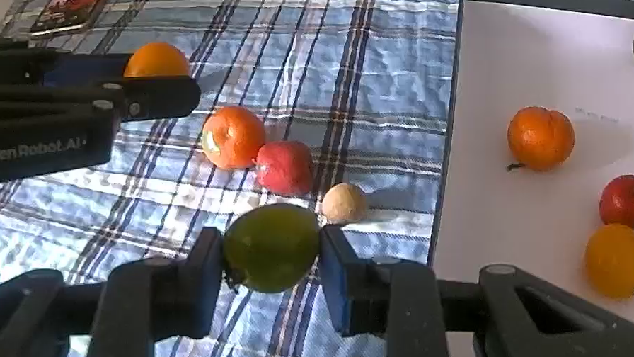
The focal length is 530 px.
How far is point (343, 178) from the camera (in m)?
0.31
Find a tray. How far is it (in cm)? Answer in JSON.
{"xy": [559, 50], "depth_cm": 34.8}
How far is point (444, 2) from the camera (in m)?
0.43
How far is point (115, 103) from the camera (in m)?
0.19
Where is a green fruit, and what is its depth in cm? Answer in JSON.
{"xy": [267, 245], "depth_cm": 13.2}
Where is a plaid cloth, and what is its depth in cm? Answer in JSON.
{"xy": [327, 31], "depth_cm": 42.1}
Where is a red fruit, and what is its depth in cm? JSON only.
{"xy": [284, 162], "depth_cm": 29.1}
